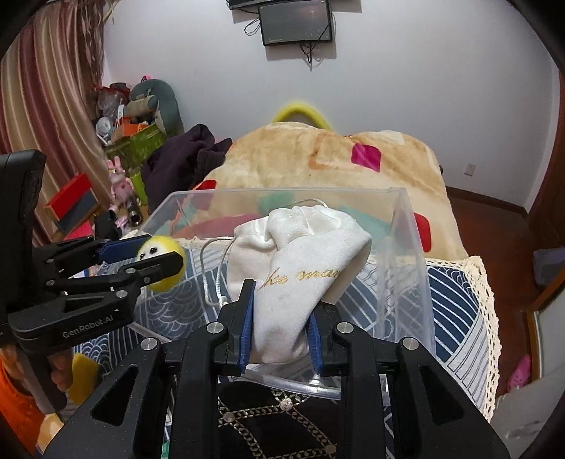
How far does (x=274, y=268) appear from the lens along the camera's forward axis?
0.105 m

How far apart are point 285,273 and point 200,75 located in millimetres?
1592

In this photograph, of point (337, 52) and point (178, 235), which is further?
point (337, 52)

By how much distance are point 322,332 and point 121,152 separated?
165.7cm

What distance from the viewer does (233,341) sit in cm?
7.2

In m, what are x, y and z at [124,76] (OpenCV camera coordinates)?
(-1.295, -1.355, 1.140)

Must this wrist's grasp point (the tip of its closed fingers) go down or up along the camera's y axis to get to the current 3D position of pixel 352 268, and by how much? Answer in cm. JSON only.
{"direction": "up", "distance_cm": 1.9}

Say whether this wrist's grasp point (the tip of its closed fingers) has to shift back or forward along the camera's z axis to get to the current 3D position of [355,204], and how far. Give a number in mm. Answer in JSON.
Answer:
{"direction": "forward", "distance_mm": 55}

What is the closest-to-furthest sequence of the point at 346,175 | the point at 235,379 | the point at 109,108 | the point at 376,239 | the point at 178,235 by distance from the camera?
the point at 235,379 < the point at 376,239 < the point at 178,235 < the point at 346,175 < the point at 109,108

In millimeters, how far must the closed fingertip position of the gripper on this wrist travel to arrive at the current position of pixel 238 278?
26

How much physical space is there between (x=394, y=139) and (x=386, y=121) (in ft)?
2.427

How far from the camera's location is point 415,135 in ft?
3.469

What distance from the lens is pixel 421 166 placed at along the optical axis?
0.495 m

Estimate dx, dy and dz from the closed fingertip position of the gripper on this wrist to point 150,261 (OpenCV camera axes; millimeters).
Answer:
(-88, -18, 4)

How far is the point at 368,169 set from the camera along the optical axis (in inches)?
19.59

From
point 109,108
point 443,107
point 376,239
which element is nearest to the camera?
point 376,239

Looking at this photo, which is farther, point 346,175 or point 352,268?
point 346,175

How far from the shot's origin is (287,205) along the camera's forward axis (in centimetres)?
20.5

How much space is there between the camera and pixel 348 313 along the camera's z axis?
0.168 meters

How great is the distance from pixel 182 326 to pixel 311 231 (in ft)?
0.522

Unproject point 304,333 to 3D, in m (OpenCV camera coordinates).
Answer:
(0.012, 0.043, 0.087)

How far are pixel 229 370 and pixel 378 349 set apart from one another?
0.053 metres

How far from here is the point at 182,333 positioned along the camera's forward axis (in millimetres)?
183

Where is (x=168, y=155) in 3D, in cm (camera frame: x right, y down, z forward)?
(-34.3, -25.2, 60.7)

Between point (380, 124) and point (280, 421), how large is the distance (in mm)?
1425

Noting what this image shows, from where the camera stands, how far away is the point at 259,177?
0.567 metres

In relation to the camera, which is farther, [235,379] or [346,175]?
[346,175]
